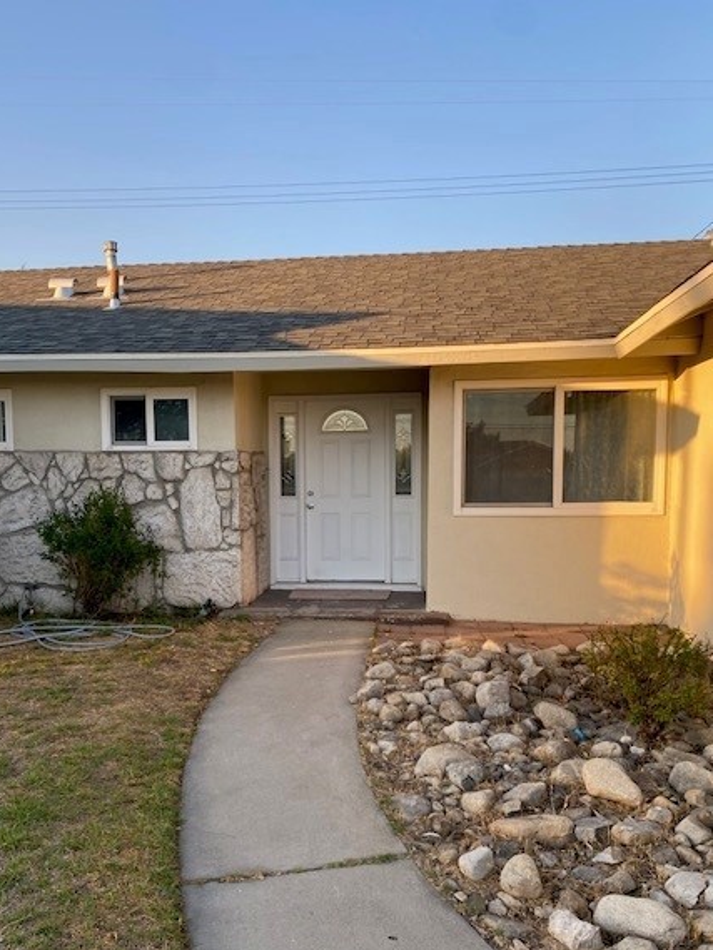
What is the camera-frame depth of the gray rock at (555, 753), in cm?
410.2
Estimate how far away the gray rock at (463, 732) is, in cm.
441.0
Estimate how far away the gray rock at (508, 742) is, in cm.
425.4
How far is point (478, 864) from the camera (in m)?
3.092
